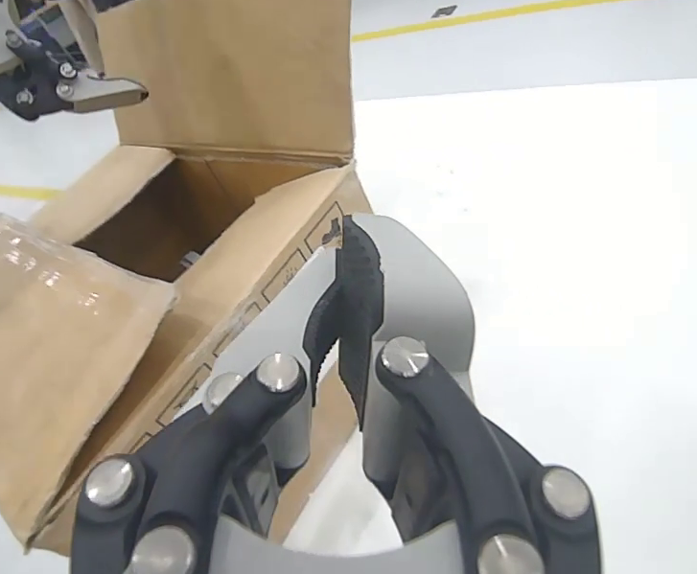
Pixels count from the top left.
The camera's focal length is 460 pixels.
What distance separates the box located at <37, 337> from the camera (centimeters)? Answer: 25.8
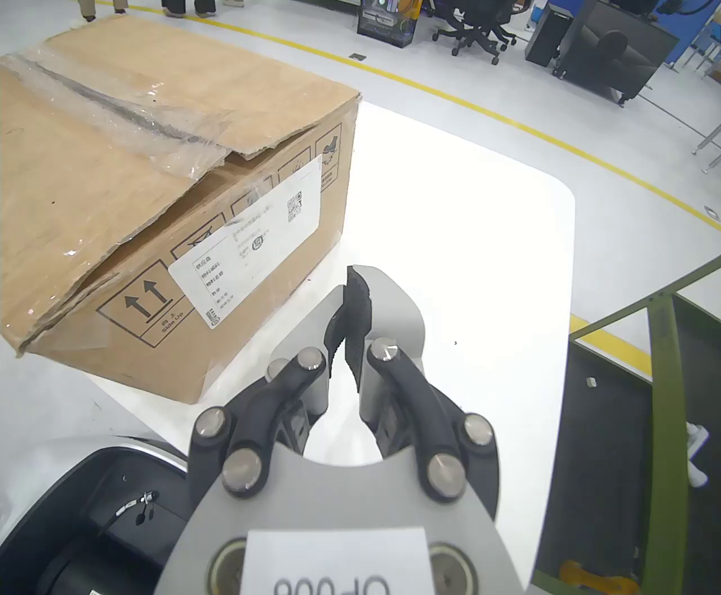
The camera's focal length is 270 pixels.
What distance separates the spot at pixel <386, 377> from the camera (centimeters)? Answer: 8.0
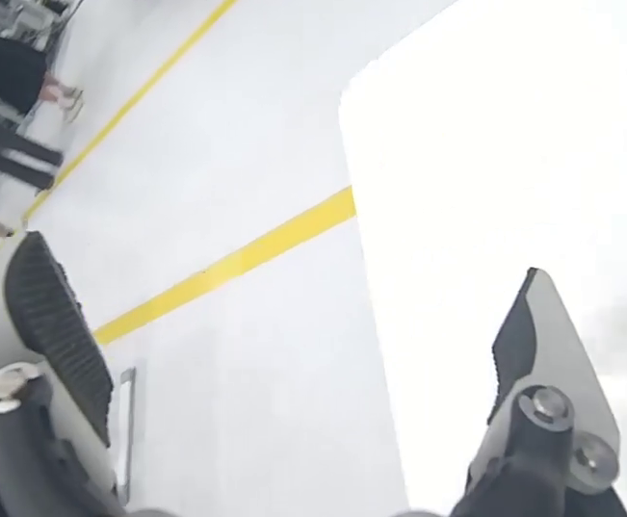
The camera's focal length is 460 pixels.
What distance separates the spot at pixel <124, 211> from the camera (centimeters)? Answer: 227.8
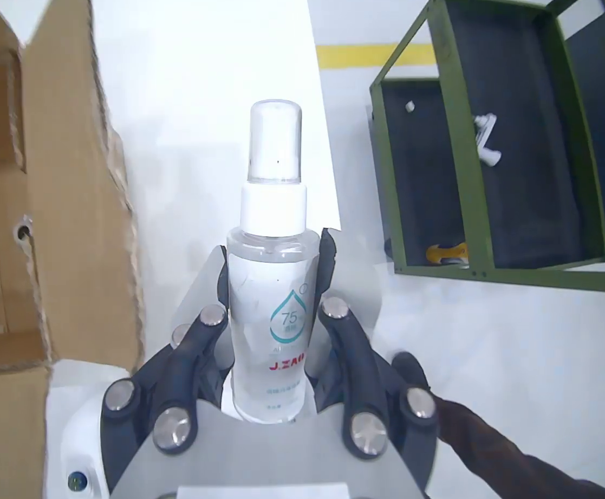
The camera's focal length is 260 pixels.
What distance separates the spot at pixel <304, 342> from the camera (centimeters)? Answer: 11.4
